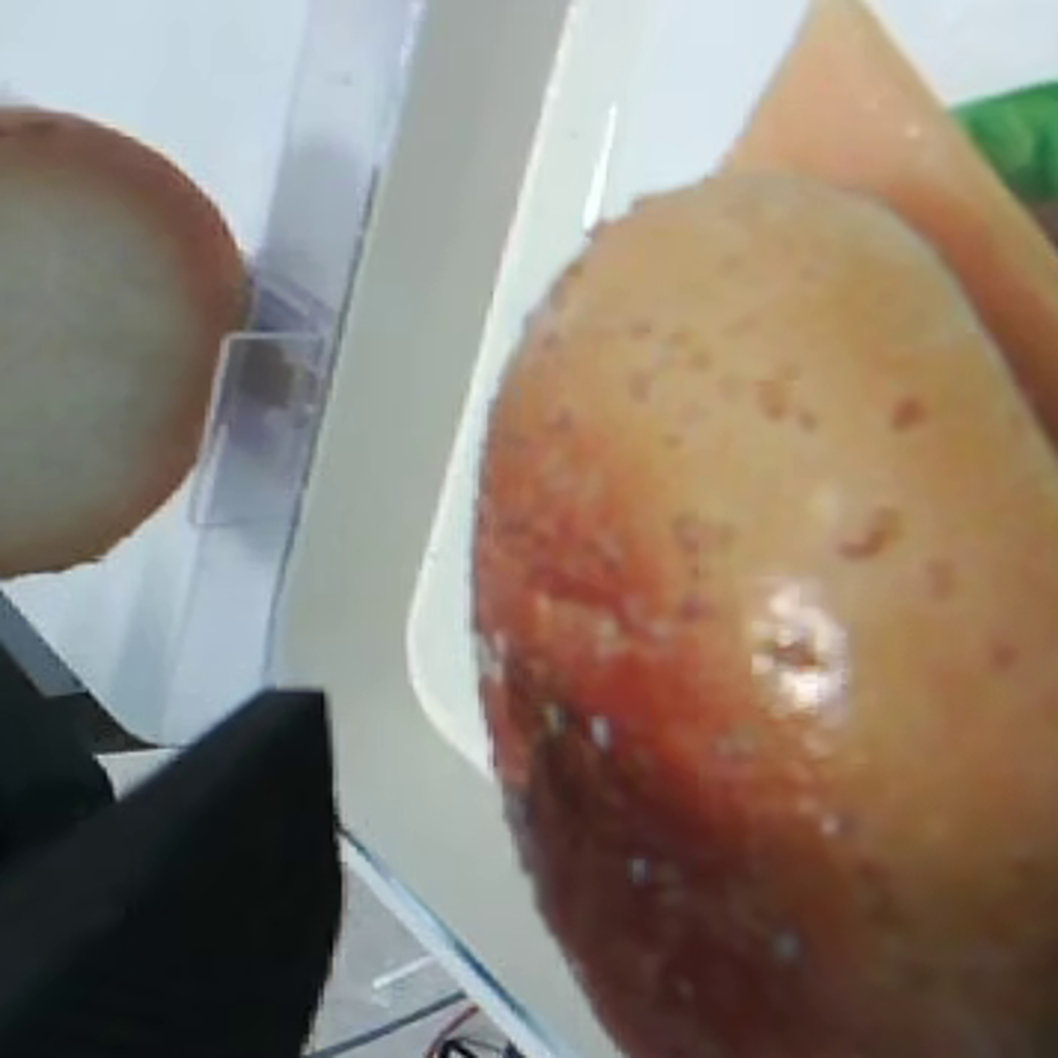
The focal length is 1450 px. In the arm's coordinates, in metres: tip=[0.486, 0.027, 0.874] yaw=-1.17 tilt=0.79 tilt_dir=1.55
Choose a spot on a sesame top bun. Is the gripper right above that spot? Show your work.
Sesame top bun: pixel (794, 676)
Spot straight below the gripper: (707, 781)
Error right in the picture ≈ 0.025 m
Error up in the picture ≈ 0.015 m
Picture right, in the arm's axes = (cos(yaw), sin(yaw)) = (cos(-1.17), sin(-1.17)) = (0.390, -0.921)
Picture up, in the arm's axes = (-sin(yaw), cos(yaw)) = (0.921, 0.390)
Move = error right · picture right + error up · picture up = 0.025 · (0.390, -0.921) + 0.015 · (0.921, 0.390) = (0.024, -0.017) m
Goal = tip + move = (0.486, 0.027) + (0.024, -0.017) = (0.510, 0.010) m
Distance to move = √(0.024² + (-0.017)²) = 0.029 m
Lined up (within 0.02 m)? 0.029 ≥ 0.02, so no
